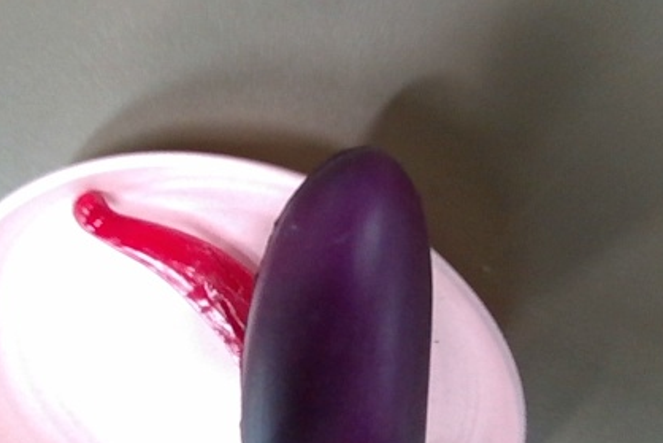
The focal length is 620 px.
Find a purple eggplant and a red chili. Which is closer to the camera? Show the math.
Purple eggplant: pixel (335, 358), depth ~ 11.2 cm
Red chili: pixel (211, 280), depth ~ 19.9 cm
Compare the depths: 11.2 < 19.9
Answer: purple eggplant
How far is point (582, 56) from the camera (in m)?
0.163
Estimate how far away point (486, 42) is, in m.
0.164
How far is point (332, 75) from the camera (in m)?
0.172
